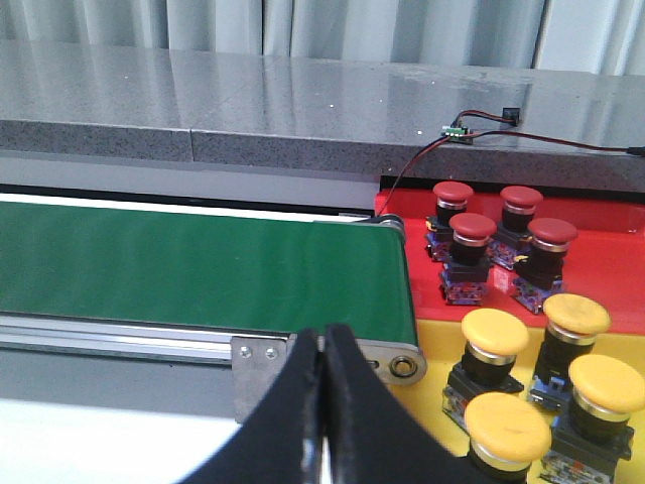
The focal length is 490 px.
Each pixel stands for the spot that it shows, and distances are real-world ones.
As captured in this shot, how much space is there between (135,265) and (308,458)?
12.26 inches

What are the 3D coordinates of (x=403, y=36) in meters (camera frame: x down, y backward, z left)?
(-0.413, -1.066, -0.179)

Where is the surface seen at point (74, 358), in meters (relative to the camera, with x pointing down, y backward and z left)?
(0.085, -0.332, 0.163)

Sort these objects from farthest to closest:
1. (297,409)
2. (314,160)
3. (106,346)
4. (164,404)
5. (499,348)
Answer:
(314,160)
(164,404)
(106,346)
(499,348)
(297,409)

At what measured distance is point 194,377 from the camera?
0.324 meters

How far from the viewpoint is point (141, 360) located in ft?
1.071

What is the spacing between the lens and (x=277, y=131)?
56.6 centimetres

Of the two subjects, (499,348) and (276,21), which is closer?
(499,348)

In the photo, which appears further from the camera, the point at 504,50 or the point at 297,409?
the point at 504,50

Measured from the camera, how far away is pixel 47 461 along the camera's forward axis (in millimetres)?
292

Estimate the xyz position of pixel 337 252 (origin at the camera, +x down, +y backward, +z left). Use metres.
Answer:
(0.017, -0.378, -0.013)

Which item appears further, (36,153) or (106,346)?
(36,153)

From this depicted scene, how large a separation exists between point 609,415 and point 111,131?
21.00 inches

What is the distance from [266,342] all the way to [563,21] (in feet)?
3.450

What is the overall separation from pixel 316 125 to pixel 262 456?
554mm

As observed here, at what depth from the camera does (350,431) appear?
0.241 feet

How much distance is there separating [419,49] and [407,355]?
3.131ft

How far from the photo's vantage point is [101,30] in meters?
1.109

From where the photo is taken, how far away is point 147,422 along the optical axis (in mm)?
318

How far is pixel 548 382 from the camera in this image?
12.49 inches

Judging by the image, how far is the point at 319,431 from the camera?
3.31 inches

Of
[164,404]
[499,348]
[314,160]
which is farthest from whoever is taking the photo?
[314,160]

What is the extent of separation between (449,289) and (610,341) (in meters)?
0.123
